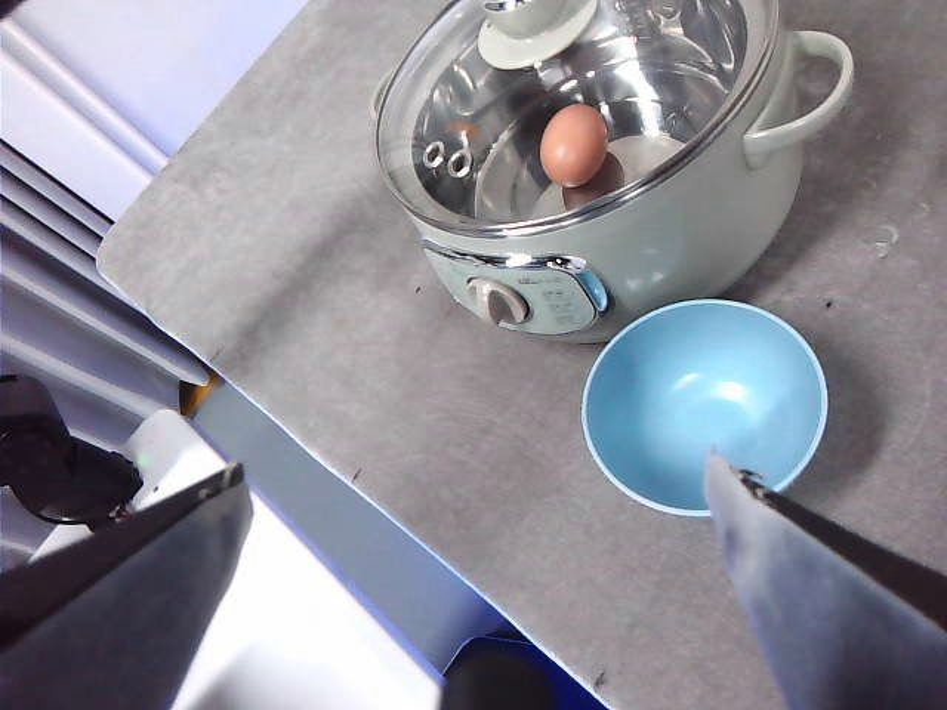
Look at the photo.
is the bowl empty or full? Empty
How far away from the fingertips is the point at 706,404? Tell me briefly. Looks like 28.6 centimetres.
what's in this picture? A gripper's jaws over a grey tabletop holding a blue bowl and a pale green electric pot with a glass lid and a brown egg visible in it.
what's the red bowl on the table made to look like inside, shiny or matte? The bowl is blue, and looks shiny.
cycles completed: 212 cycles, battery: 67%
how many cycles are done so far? 212 cycles
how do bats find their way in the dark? Most bats use echolocation, making calls and listening for the echoes.
